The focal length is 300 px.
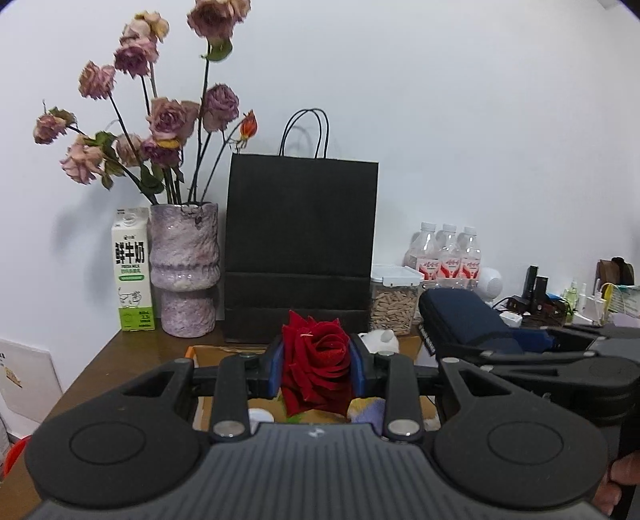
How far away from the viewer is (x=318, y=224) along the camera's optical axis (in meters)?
0.50

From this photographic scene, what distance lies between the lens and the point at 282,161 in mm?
473

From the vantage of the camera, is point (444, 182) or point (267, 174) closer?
point (267, 174)

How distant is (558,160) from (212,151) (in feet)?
3.21

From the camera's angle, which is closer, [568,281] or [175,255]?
[175,255]

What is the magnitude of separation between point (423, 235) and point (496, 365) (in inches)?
20.44

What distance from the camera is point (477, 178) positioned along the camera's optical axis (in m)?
0.64

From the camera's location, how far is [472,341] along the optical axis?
0.17 m

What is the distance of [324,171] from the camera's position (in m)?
0.48

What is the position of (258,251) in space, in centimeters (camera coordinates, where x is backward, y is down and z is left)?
(-49.1, -2.6, 9.8)

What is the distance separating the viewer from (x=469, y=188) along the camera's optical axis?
64.1 cm

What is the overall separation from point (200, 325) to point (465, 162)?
2.235 feet

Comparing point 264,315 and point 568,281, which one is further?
point 568,281

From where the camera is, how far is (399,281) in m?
0.54

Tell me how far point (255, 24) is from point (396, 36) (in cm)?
32.5

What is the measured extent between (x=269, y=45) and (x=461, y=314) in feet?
2.04

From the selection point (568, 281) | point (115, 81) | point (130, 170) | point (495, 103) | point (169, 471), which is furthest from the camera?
point (568, 281)

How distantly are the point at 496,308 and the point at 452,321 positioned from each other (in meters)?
0.63

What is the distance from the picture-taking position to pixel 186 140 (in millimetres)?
373

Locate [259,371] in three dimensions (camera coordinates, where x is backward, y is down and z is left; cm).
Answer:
(-9.8, 3.6, 2.0)

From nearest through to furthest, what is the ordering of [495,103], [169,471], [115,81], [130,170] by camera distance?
1. [169,471]
2. [130,170]
3. [115,81]
4. [495,103]

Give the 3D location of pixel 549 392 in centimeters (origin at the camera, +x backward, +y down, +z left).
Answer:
(-8.9, 5.2, -9.7)

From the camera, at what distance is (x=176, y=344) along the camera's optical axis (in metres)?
0.47
